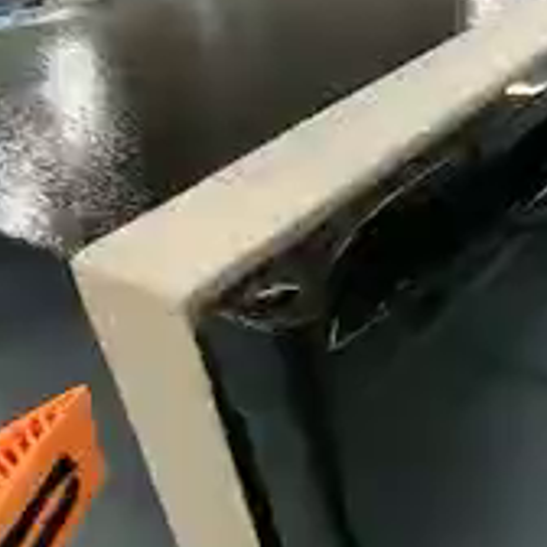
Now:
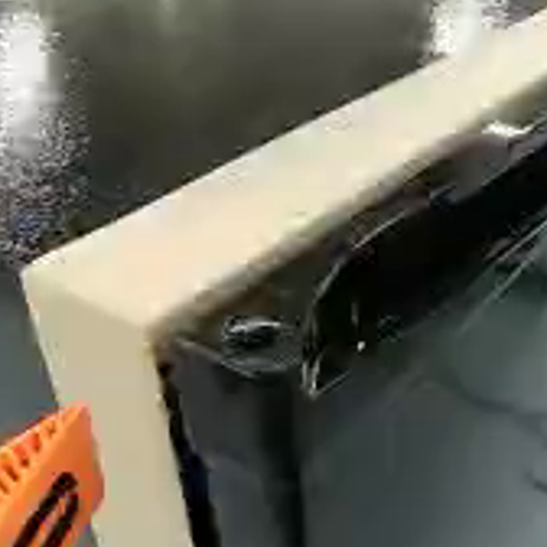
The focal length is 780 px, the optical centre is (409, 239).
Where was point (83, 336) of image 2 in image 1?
[126, 317]
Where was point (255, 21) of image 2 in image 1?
[278, 19]
